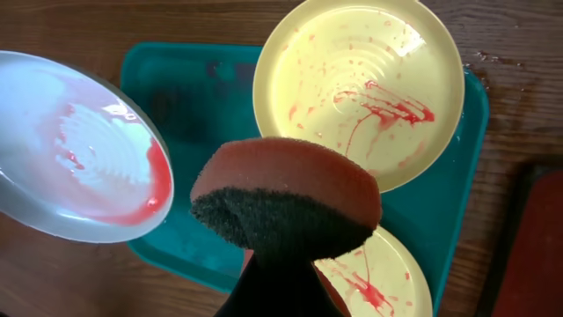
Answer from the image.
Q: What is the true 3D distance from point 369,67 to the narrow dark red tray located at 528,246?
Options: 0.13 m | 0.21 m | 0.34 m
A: 0.21 m
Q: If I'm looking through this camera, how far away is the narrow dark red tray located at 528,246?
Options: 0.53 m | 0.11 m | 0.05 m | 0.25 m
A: 0.25 m
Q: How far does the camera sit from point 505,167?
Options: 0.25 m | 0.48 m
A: 0.25 m
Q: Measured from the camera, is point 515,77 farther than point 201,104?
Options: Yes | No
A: No
